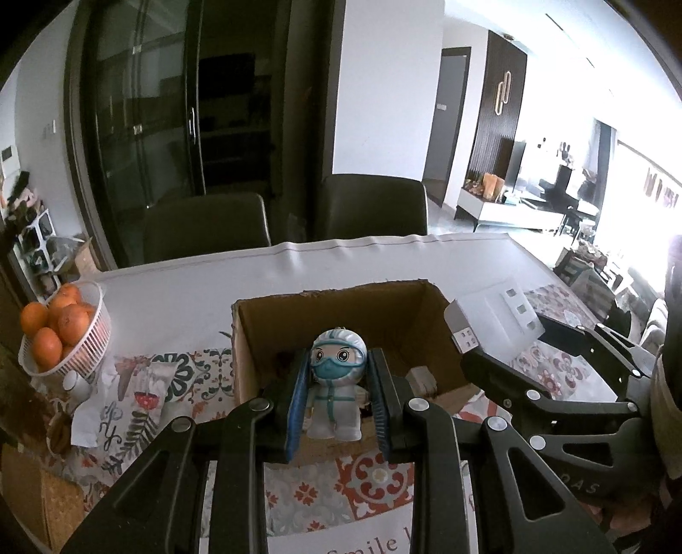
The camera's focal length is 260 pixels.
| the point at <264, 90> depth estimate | 1.124 metres |
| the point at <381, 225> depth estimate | 0.854 metres |
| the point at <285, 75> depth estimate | 1.088 metres |
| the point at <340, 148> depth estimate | 1.267 metres |
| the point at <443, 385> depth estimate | 0.302 metres |
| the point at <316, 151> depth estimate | 1.346 metres |
